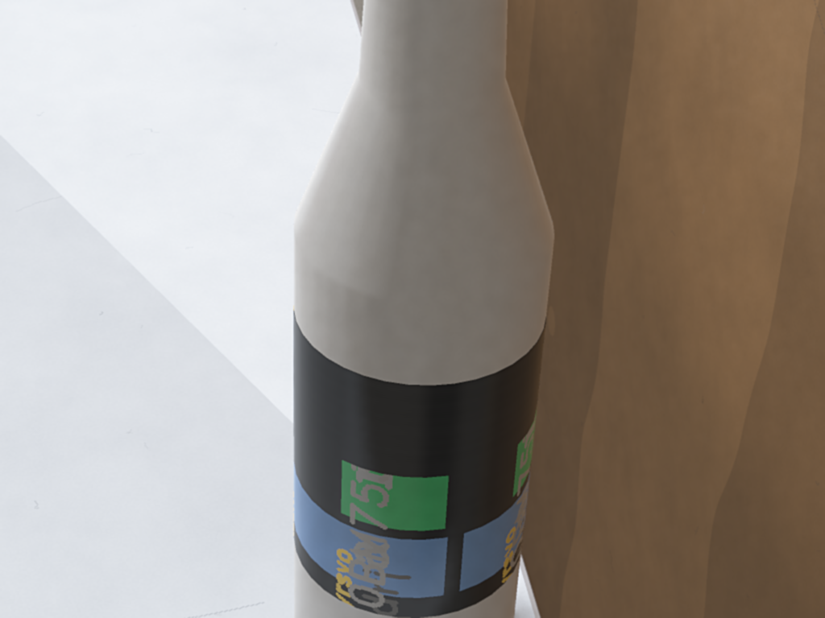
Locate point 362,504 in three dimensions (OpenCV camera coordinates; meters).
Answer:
(-0.012, 0.047, 0.423)

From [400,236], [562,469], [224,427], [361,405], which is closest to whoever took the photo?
[400,236]

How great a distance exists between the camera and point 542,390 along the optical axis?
1067mm

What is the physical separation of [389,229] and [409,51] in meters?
0.04

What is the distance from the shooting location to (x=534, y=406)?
1.407ft

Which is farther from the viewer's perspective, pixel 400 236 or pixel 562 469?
pixel 562 469

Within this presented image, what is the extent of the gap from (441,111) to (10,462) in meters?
0.23

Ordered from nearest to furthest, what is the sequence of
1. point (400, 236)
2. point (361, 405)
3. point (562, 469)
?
point (400, 236)
point (361, 405)
point (562, 469)

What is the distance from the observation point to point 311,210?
396mm

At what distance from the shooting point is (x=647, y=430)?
2.795 ft

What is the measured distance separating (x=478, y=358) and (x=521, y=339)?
0.042 feet

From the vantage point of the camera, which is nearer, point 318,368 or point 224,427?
point 318,368

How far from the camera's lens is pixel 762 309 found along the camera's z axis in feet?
2.25

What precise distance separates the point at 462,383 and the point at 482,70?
0.239ft

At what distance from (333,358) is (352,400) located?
0.01 meters

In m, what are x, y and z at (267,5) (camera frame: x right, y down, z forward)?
(-0.065, -0.136, 0.792)

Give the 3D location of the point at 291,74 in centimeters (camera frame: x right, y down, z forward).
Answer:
(-5.1, -9.8, 74.3)

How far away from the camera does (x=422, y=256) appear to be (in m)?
0.38

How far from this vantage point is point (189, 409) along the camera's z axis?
0.56m

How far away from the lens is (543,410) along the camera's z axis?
1.07 metres

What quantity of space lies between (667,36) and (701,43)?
0.05m

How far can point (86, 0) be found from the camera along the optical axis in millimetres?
789

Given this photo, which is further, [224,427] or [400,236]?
[224,427]
